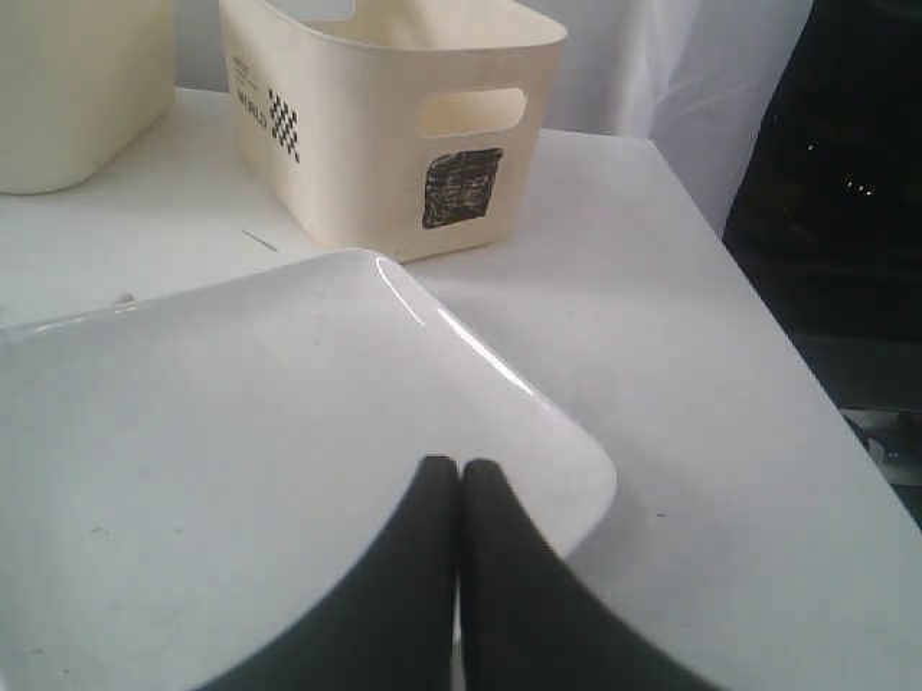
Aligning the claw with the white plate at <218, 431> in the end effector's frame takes 11.6 centimetres to the left and 10.0 centimetres down.
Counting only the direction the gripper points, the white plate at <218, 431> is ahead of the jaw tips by 20.4 centimetres.
